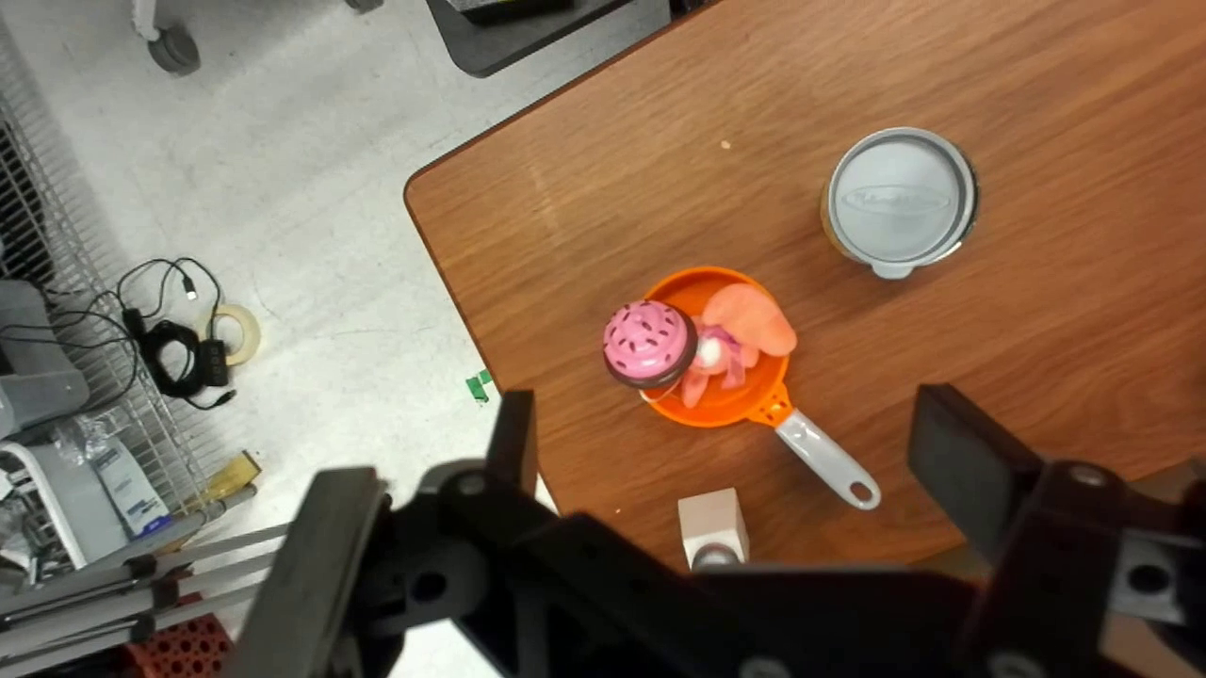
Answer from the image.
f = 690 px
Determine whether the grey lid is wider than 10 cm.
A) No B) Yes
A) No
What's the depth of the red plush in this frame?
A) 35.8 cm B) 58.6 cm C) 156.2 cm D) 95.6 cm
A) 35.8 cm
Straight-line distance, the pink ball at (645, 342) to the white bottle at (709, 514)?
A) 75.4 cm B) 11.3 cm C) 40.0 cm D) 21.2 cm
B) 11.3 cm
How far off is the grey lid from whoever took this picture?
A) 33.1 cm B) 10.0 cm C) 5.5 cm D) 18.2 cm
A) 33.1 cm
